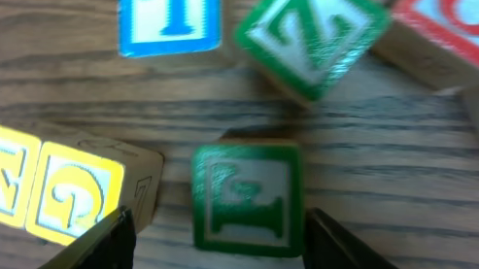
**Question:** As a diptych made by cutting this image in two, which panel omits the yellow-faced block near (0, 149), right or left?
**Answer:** right

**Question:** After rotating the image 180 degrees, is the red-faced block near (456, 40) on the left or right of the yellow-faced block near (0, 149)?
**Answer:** left

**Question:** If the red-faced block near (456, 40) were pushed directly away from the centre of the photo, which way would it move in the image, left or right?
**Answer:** right

